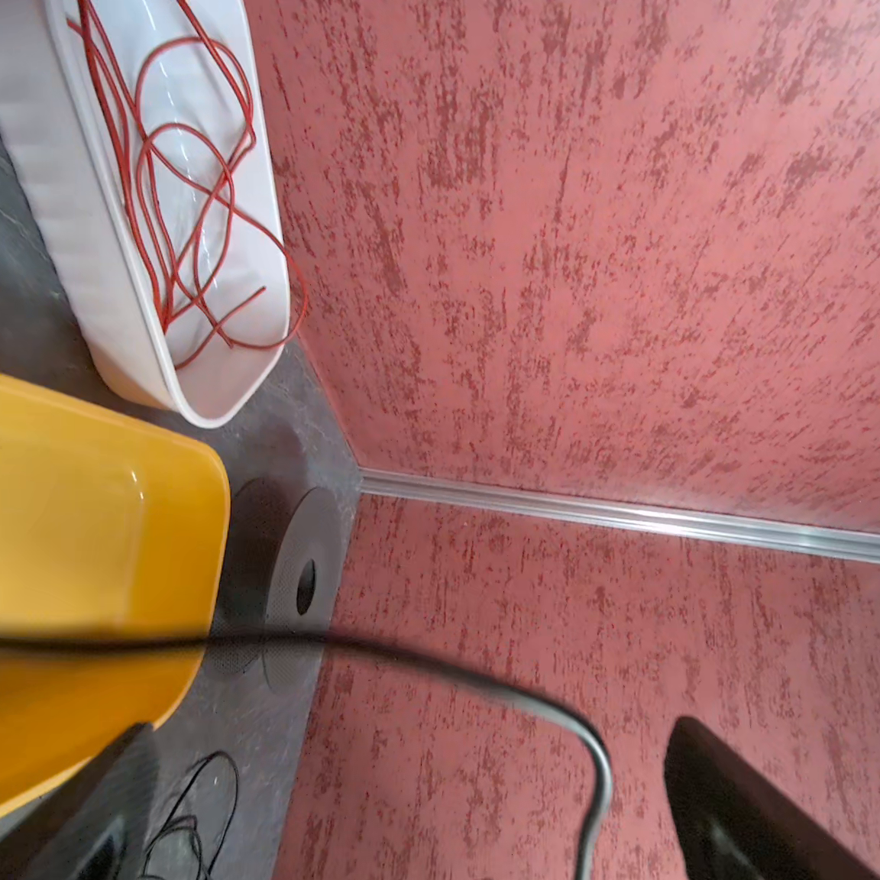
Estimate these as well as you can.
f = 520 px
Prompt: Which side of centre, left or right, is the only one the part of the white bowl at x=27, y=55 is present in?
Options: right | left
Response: left

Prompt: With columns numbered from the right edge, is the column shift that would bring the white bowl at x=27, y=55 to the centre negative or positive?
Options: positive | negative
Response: negative

